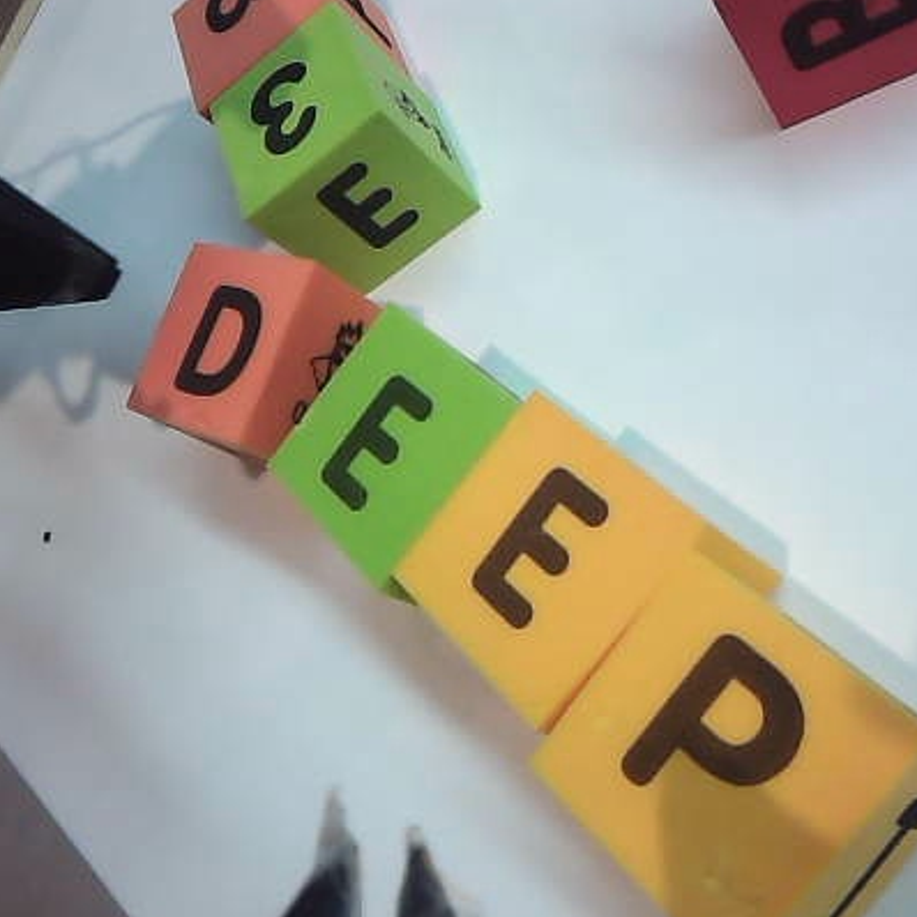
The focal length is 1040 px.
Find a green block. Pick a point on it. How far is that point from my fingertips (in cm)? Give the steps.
Where the fingertips would meet: at (376, 862), depth ≈ 9.6 cm
Green block: at (349, 144), depth ≈ 27.9 cm
Ahead = object depth − fingertip depth = 27.9 − 9.6 = 18.3 cm
Right of the fingertips ≈ -2.4 cm
Down from the fingertips ≈ -12.0 cm
Total distance = √(ahead² + right² + down²) = √(18.3² + (-2.4)² + (-12.0)²) = 22.0 cm
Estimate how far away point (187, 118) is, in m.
0.41
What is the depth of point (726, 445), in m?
0.25
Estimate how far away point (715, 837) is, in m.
0.17
